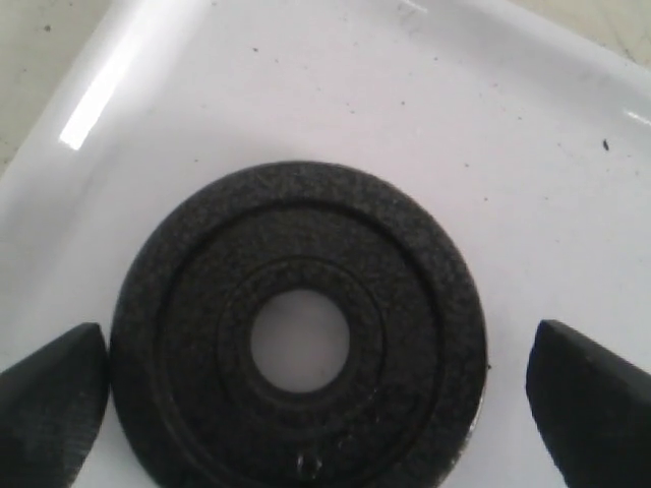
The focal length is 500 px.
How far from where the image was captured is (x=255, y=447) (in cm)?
11.2

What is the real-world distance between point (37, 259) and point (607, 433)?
13.9cm

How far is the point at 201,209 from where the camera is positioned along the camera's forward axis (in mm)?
118

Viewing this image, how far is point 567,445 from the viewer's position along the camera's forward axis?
0.104 metres

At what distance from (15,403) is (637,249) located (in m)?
0.154

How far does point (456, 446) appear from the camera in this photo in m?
0.110

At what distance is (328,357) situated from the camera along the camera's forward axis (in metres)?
0.129

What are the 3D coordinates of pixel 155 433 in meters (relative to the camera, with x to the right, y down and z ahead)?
(-0.036, 0.046, 0.109)

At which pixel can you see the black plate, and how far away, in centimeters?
(306,408), 11.4 centimeters

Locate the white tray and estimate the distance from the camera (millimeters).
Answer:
(306, 92), 149 millimeters

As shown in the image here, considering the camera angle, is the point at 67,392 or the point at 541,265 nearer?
the point at 67,392

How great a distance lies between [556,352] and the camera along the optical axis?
0.107 m

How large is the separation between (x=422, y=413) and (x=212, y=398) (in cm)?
4.7

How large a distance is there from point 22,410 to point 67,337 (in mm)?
22

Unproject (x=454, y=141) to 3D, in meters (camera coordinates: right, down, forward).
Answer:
(0.038, -0.024, 0.147)

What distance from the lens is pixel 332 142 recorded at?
5.75 inches

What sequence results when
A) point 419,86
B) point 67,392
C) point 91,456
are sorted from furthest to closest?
point 419,86 → point 91,456 → point 67,392

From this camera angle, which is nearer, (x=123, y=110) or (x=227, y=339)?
(x=227, y=339)

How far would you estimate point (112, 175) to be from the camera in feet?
0.466
